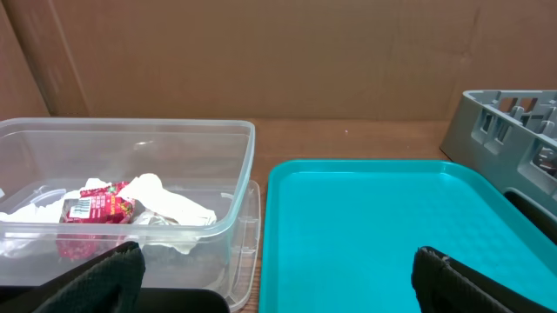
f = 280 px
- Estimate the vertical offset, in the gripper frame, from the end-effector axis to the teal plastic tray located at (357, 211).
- 14.7 centimetres down.
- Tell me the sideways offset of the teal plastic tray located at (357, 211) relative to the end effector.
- 10.0 centimetres right.
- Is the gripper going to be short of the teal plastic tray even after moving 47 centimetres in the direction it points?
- No.
